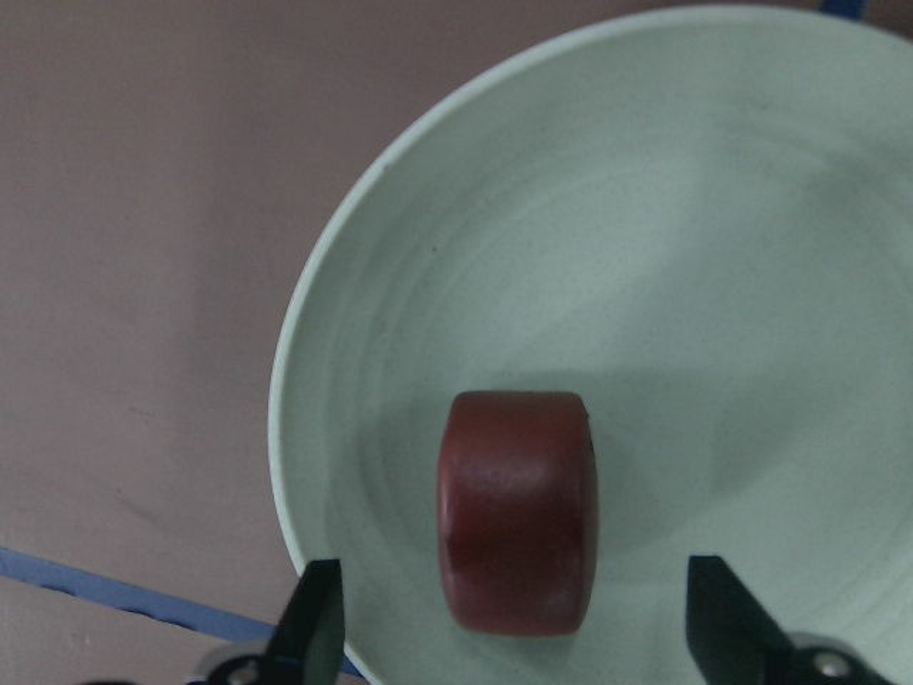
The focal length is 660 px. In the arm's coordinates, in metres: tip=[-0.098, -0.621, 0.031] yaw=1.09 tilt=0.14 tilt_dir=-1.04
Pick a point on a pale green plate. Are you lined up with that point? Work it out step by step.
Pale green plate: pixel (651, 220)
Spot straight below the gripper: (511, 581)
Error right in the picture ≈ 0.033 m
Error up in the picture ≈ 0.085 m
Picture right, in the arm's axes = (cos(yaw), sin(yaw)) = (cos(1.09), sin(1.09)) = (0.462, 0.887)
Picture up, in the arm's axes = (-sin(yaw), cos(yaw)) = (-0.887, 0.462)
Move = error right × picture right + error up × picture up = 0.033 × (0.462, 0.887) + 0.085 × (-0.887, 0.462) = (-0.060, 0.069) m
New position = tip + move = (-0.098, -0.621) + (-0.060, 0.069) = (-0.158, -0.552) m
Distance to move = √((-0.060)² + 0.069²) = 0.091 m
Lined up (within 0.02 m)? 0.091 ≥ 0.02, so no
